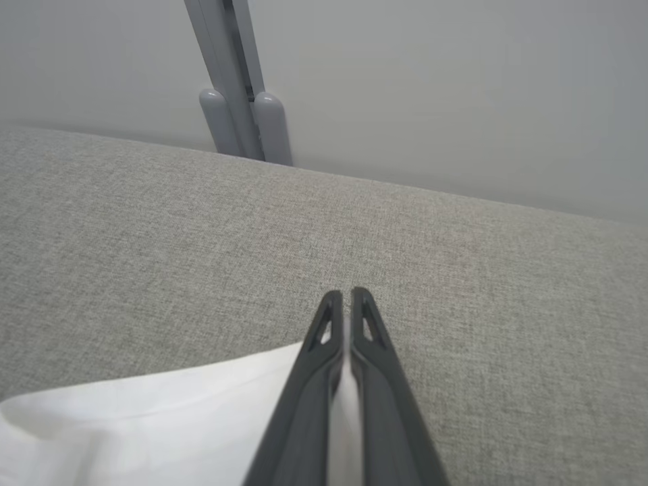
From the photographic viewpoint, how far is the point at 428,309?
12.7 centimetres

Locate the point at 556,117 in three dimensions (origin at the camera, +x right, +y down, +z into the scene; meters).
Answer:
(0.241, -0.130, 0.339)

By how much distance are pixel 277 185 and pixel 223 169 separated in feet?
0.114

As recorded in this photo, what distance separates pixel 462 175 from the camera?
0.435m

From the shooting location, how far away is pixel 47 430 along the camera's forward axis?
101 millimetres

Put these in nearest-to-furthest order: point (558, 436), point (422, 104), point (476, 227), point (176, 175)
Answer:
point (558, 436)
point (476, 227)
point (176, 175)
point (422, 104)

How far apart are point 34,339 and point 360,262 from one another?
0.126m

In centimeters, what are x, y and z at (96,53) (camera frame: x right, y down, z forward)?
(-30.3, -25.2, 46.7)

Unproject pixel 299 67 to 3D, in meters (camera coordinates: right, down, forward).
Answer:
(-0.029, -0.205, 0.408)

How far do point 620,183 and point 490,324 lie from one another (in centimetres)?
38.0

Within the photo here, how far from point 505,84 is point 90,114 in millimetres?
606

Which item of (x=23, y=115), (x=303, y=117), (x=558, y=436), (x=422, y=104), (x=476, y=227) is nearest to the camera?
(x=558, y=436)

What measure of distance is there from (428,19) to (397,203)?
24.5 cm

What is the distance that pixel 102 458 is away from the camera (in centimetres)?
9.7

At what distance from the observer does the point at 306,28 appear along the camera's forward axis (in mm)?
368

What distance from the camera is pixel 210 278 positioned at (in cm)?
13.8

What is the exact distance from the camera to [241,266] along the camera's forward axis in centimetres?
14.2

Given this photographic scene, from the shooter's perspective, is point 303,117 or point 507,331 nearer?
point 507,331

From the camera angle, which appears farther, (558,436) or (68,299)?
(68,299)

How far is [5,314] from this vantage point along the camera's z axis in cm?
12.9

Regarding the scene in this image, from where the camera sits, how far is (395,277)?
0.137 meters

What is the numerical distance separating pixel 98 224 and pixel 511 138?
0.398 meters

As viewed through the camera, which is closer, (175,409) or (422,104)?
(175,409)
